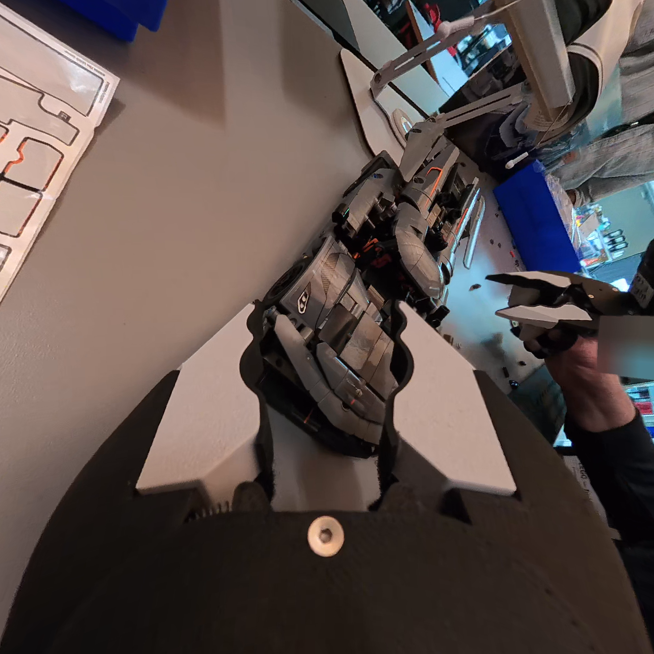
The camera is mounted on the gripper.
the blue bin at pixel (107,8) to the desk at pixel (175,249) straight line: 13 cm
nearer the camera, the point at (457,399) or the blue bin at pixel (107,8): the point at (457,399)
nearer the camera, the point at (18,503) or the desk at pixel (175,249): the point at (18,503)
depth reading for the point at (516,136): 67 cm
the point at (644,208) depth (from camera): 473 cm
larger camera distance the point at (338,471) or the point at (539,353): the point at (539,353)
